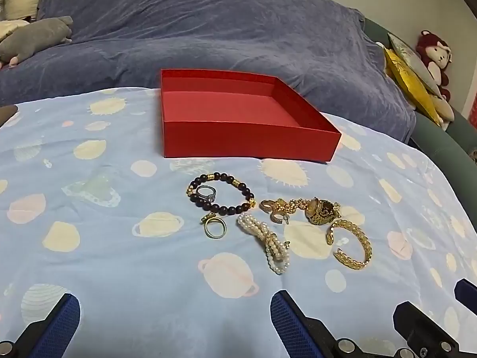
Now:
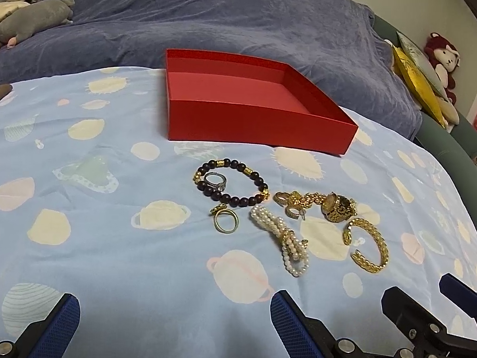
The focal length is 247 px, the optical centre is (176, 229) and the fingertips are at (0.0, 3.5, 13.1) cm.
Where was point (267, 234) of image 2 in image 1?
[252, 237]
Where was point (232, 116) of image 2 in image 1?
[222, 133]
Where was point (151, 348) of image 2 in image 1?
[148, 338]
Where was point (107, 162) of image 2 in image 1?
[110, 180]
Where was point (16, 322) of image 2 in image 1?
[35, 316]
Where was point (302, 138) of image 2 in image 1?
[288, 149]
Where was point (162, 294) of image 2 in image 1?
[158, 292]
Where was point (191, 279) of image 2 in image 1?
[184, 278]
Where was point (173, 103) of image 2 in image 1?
[167, 124]
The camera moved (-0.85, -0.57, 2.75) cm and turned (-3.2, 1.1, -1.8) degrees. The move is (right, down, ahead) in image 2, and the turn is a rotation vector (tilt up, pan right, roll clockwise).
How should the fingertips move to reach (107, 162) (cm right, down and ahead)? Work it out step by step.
In image 1: (110, 180)
Lens distortion: small
Corrected for the turn = (110, 180) rotated by (3.2, -1.1, 1.8) degrees = (106, 163)
Parallax in x = 106 - 107 = -1 px, too small to triangulate
Estimated depth ≈ 22.7 cm
Right of the camera ≈ -6.7 cm
Down from the camera ≈ -6.4 cm
Offset = (right, down, depth) - fingertips = (-6.7, -6.4, 22.7) - (0.0, 3.5, 13.1) = (-6.7, -9.9, 9.6) cm
Is that point where the fingertips would close? no
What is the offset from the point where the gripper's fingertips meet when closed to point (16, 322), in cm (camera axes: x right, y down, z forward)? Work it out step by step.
In image 1: (35, 316)
Lens distortion: too large to triangulate
Estimated depth ≈ 12.5 cm
Right of the camera ≈ -10.2 cm
Down from the camera ≈ 5.9 cm
Offset = (right, down, depth) - fingertips = (-10.2, 5.9, 12.5) - (0.0, 3.5, 13.1) = (-10.2, 2.4, -0.6) cm
Is that point where the fingertips would close? no
